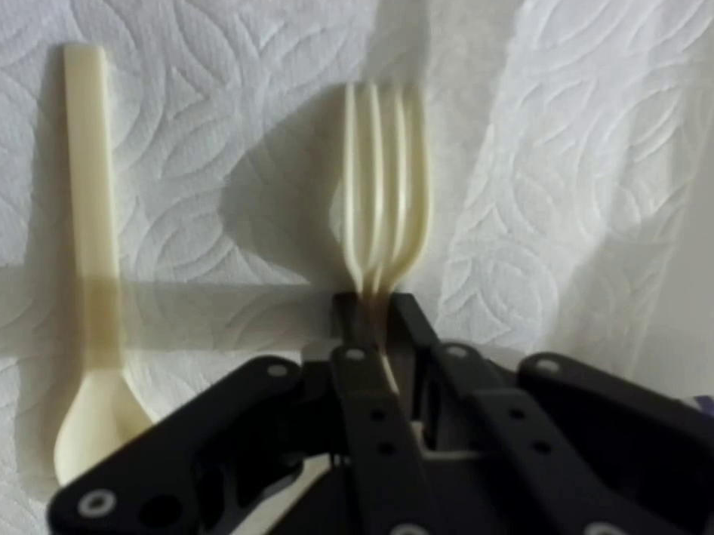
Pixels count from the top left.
Does the plastic fork surpass 13 millimetres in width?
Options: Yes | No
-> Yes
What's the distance from my viewpoint to the cream spoon?
Options: 79 millimetres | 152 millimetres
-> 152 millimetres
Can u tell how long the plastic fork is
Options: 21 millimetres | 40 millimetres | 11 millimetres | 77 millimetres
-> 77 millimetres
